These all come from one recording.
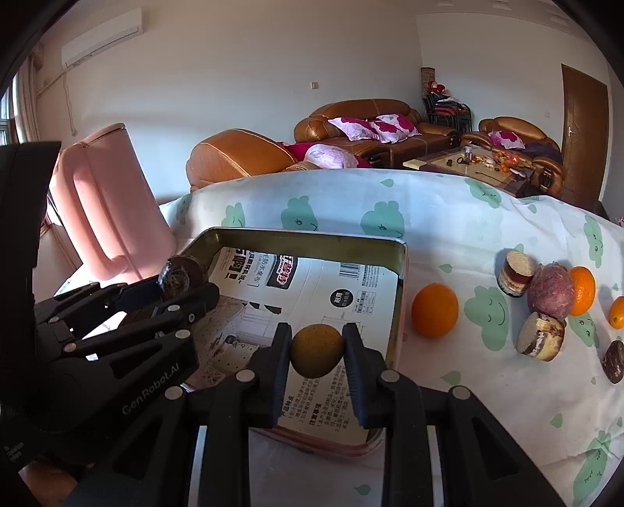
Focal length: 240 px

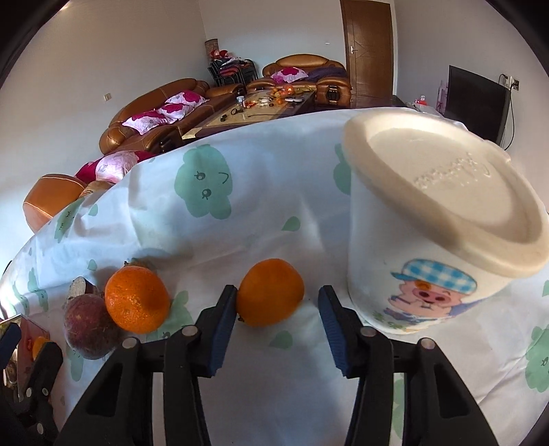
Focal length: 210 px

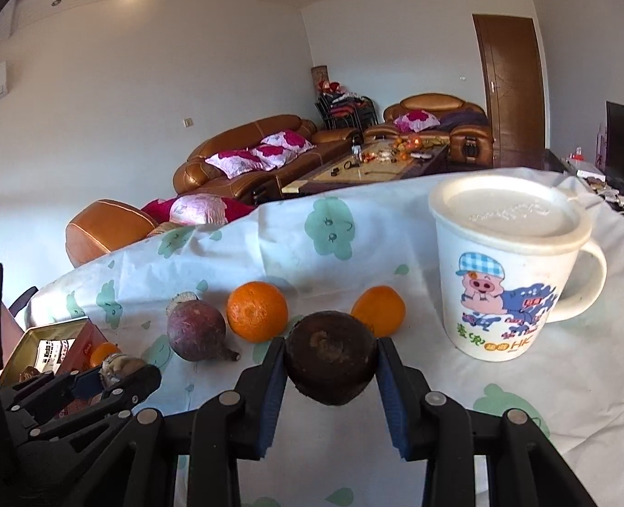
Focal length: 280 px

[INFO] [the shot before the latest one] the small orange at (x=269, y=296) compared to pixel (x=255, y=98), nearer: small orange at (x=269, y=296)
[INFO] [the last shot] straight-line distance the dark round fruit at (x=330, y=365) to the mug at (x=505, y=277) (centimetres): 8.9
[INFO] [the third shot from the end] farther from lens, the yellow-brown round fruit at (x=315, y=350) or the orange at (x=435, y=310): orange
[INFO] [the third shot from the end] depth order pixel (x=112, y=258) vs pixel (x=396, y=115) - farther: pixel (x=396, y=115)
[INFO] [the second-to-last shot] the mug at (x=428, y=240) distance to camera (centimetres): 4.1
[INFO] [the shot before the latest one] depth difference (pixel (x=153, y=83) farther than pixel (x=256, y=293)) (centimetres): 192.1
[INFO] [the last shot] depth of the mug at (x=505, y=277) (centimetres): 10.8
